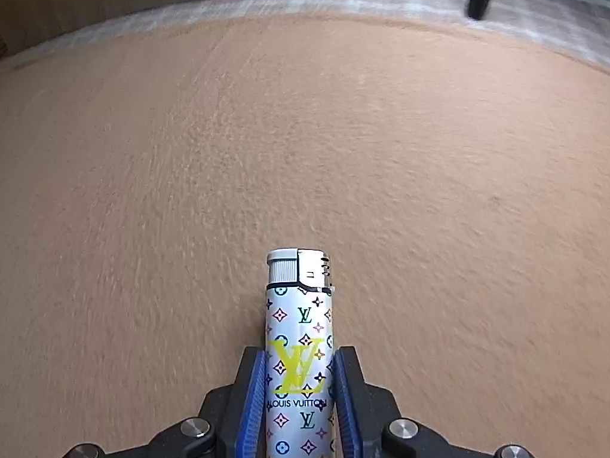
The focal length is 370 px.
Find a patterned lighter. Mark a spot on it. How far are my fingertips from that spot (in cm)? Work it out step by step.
Where the fingertips would meet: at (301, 365), depth ≈ 12.9 cm
Patterned lighter: at (301, 448), depth ≈ 10.9 cm
Forward = object depth − fingertip depth = 10.9 − 12.9 = -2.0 cm
Right of the fingertips ≈ 0.0 cm
Down from the fingertips ≈ 2.3 cm
Straight-line distance = √(forward² + right² + down²) = √((-2.0)² + 0.0² + 2.3²) = 3.0 cm
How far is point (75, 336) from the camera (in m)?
0.167
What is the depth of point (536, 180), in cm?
15.3
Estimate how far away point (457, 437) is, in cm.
11.9
